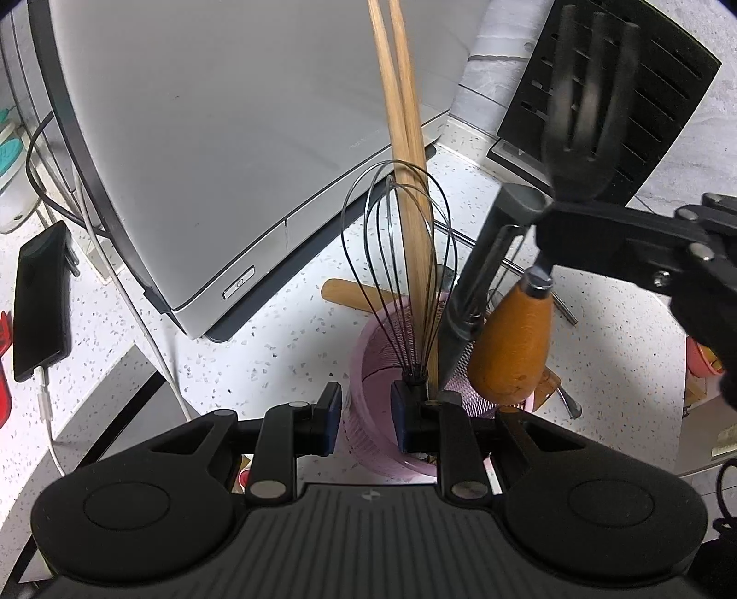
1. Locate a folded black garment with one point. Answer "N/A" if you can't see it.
N/A
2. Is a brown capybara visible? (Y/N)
N.
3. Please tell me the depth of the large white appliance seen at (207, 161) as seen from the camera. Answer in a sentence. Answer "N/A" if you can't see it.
Its depth is about 13.4 centimetres.
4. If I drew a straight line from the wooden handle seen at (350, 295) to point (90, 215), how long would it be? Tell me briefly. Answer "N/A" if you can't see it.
22.7 centimetres
